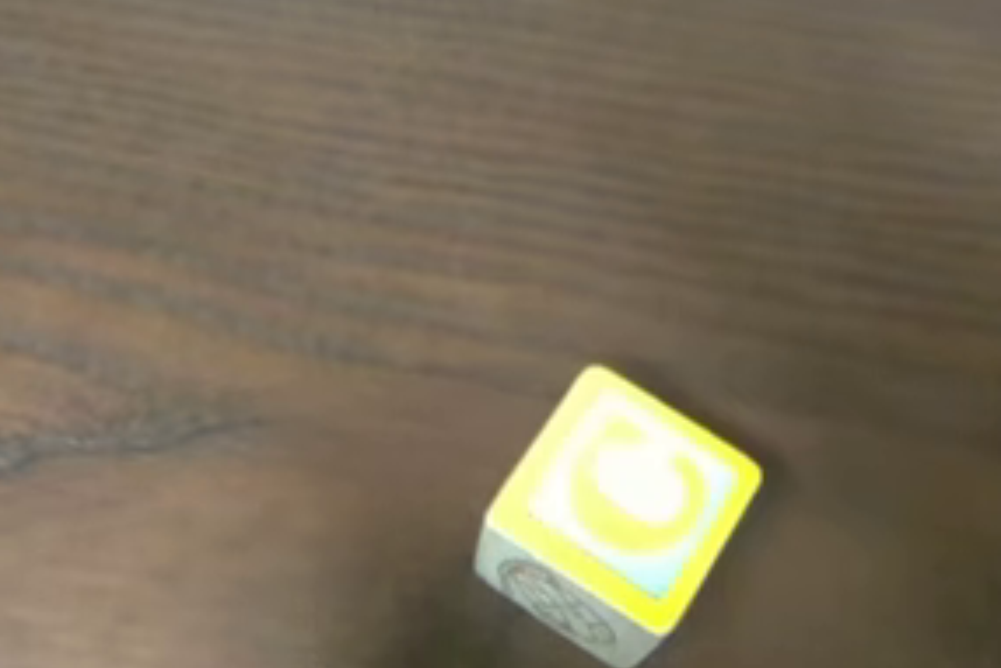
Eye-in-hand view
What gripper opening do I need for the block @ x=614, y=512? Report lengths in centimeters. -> 2.9 centimeters
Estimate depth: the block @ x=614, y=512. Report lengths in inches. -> 6.2 inches
